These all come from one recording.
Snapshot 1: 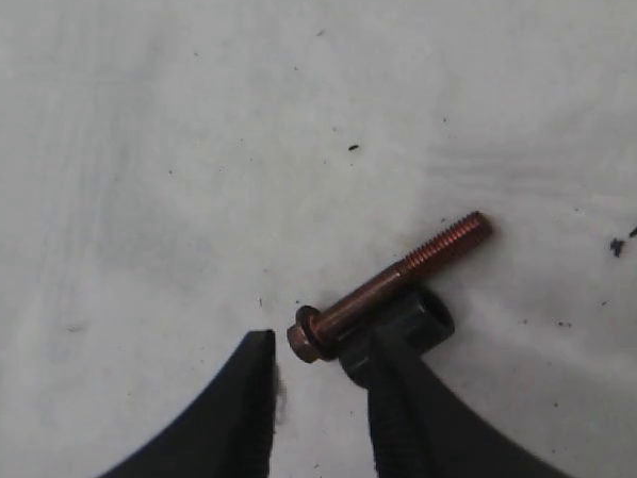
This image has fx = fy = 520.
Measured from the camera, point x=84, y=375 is 0.232 metres away.
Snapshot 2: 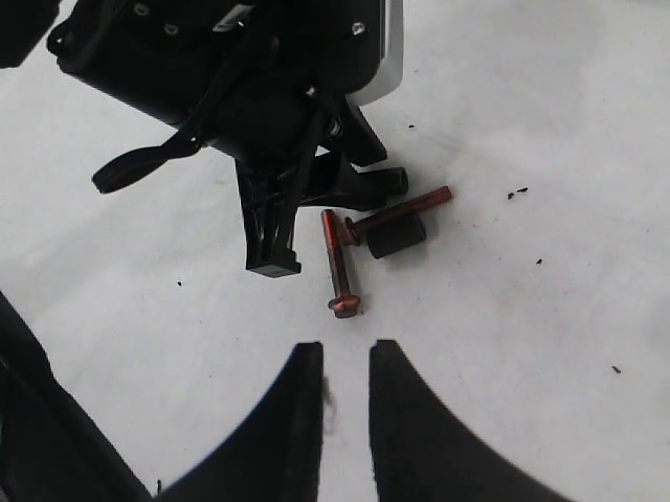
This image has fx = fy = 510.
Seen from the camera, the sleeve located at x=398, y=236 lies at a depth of 0.299 metres.
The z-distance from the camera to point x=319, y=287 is 0.324 metres.
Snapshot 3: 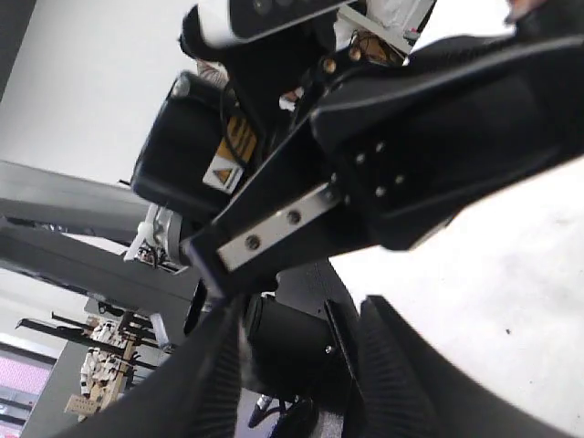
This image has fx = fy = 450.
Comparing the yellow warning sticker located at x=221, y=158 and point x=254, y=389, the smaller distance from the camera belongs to the yellow warning sticker located at x=221, y=158.
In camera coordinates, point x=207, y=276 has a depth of 0.139 metres.
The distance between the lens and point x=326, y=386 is 0.437 metres.
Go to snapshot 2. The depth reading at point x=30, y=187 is 0.472 metres.
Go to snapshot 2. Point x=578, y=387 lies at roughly 0.250 metres from the camera.
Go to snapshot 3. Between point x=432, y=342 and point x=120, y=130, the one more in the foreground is point x=432, y=342.
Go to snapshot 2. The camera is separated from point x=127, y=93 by 0.173 metres.
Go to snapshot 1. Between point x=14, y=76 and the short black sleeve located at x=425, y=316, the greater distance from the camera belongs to point x=14, y=76.
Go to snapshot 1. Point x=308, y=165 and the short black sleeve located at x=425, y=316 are 0.061 metres apart.
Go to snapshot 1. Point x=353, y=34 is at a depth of 0.159 metres.
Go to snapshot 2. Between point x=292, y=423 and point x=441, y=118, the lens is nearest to point x=292, y=423.
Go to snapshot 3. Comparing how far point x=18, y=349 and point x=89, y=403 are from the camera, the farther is point x=18, y=349.
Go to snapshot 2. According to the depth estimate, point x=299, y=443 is 0.083 metres from the camera.
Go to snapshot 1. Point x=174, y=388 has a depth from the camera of 0.212 metres.
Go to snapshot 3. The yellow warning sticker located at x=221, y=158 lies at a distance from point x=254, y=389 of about 0.378 metres.
